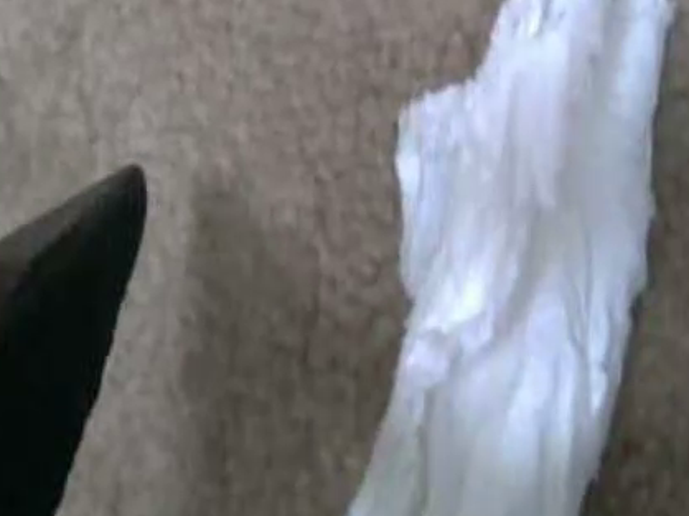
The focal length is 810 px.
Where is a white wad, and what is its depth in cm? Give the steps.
Location: (515, 318)
Endpoints: (401, 232), (645, 286)
Size in pixels = √((645 - 401)² + (286 - 232)²) = 250 px
Real size ≈ 4.0 cm
Depth = focal length · real size / size in pixels = 810 · 4.0 / 250 = 13.0 cm
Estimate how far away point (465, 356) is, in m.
0.126
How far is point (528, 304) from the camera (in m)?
0.126
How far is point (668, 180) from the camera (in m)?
0.134
